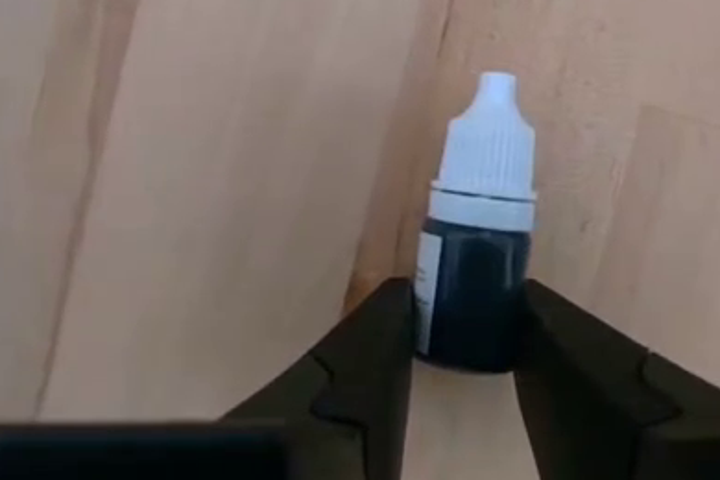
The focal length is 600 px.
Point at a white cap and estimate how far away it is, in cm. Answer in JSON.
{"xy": [486, 167], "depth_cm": 9.1}
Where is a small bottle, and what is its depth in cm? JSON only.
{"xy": [473, 239], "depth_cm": 9.0}
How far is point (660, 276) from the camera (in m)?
0.112
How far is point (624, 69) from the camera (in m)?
0.107
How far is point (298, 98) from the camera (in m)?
0.098
